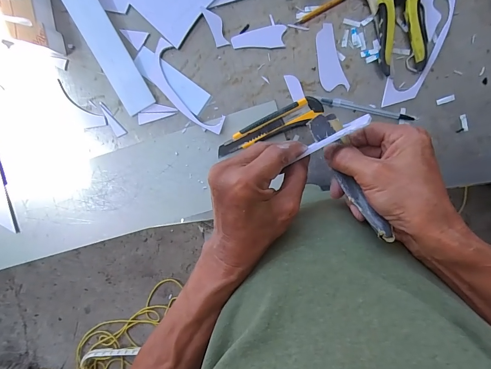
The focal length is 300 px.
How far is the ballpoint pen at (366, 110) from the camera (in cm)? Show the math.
Opposite edges: (319, 99), (415, 118)
True size across the view ~ 14.7 cm
Apparent size = sqrt((415 - 319)**2 + (118 - 99)**2) = 98 px
Distance from the camera = focal length * true size / apparent size = 300 * 14.7 / 98 = 45.0 cm
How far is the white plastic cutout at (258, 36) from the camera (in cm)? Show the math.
Opposite edges: (230, 40), (282, 35)
True size across the view ~ 7.9 cm
Apparent size = sqrt((282 - 230)**2 + (40 - 35)**2) = 52 px
Distance from the camera = focal length * true size / apparent size = 300 * 7.9 / 52 = 45.6 cm
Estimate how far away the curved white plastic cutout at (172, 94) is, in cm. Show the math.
Opposite edges: (155, 49), (218, 134)
True size across the view ~ 16.6 cm
Apparent size = sqrt((218 - 155)**2 + (134 - 49)**2) = 106 px
Distance from the camera = focal length * true size / apparent size = 300 * 16.6 / 106 = 47.0 cm
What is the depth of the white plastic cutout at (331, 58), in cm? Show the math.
Opposite edges: (328, 23), (347, 91)
True size across the view ~ 10.6 cm
Apparent size = sqrt((347 - 328)**2 + (91 - 23)**2) = 71 px
Distance from the camera = focal length * true size / apparent size = 300 * 10.6 / 71 = 44.8 cm
